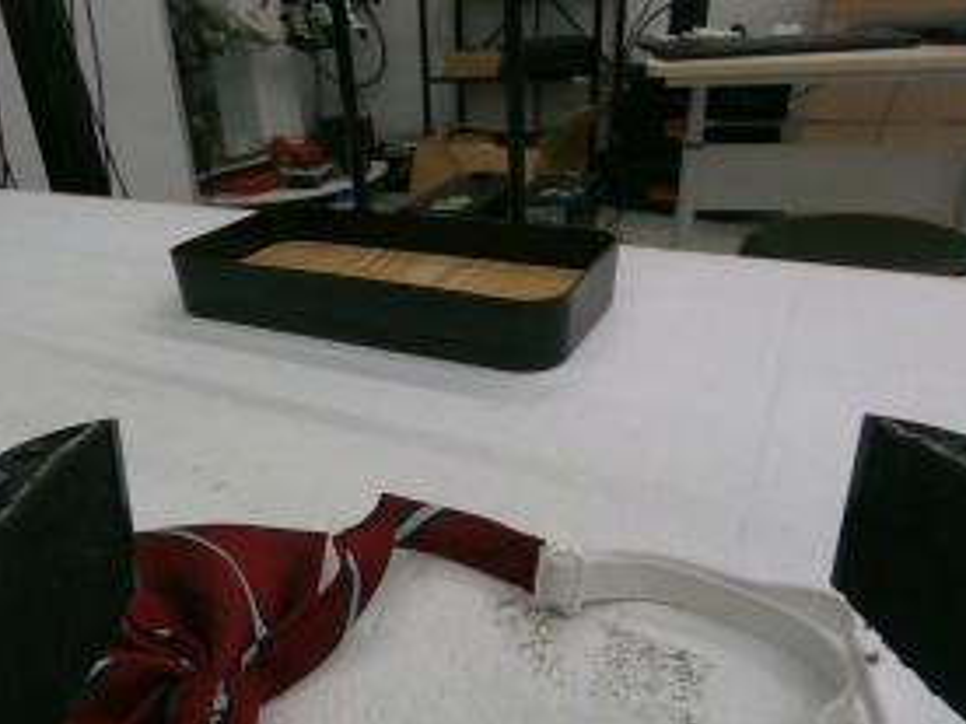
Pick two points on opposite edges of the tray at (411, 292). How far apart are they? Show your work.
Actual size ≈ 19.8 cm
Edge pixels: (175, 270), (607, 304)
Size in pixels = √((607 − 175)² + (304 − 270)²) = 433 px
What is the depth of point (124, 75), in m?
2.28
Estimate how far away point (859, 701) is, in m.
0.15
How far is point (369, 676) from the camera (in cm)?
16.9
